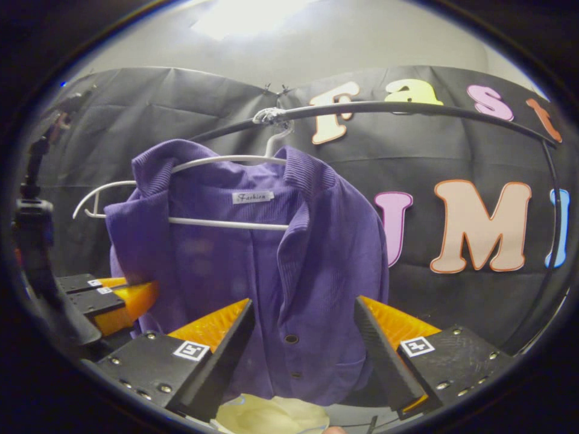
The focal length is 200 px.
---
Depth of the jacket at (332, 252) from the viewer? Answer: approx. 266 millimeters
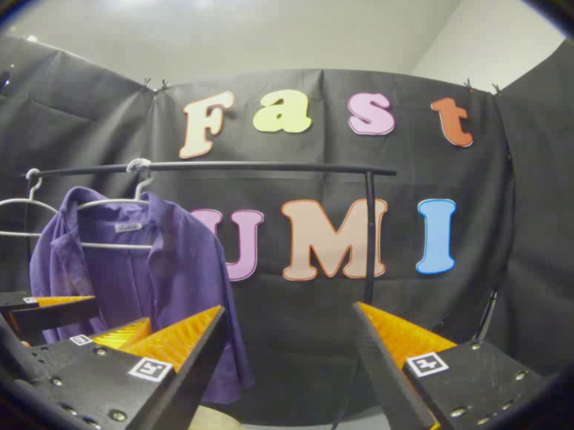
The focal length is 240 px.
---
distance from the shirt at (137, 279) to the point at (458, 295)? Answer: approx. 1041 millimeters
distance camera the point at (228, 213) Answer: approx. 861 millimeters
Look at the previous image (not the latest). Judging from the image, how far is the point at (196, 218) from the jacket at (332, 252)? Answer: approx. 198 millimeters
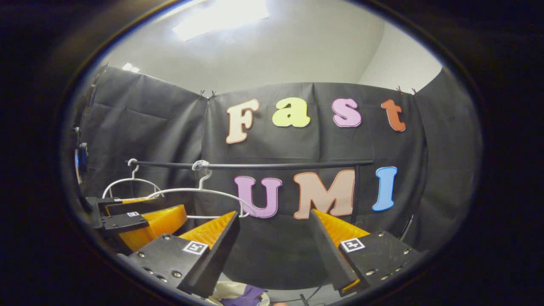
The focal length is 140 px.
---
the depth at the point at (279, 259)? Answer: approx. 665 millimeters
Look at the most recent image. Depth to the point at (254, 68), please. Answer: approx. 1363 millimeters
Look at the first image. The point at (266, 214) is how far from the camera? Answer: approx. 272 millimeters
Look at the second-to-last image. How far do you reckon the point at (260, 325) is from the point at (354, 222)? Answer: approx. 552 millimeters
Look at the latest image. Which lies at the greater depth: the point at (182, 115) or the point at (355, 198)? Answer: the point at (182, 115)
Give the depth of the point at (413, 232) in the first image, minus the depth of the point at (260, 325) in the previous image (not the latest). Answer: -298 millimeters
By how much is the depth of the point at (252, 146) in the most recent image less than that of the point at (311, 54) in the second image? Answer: 627 millimeters
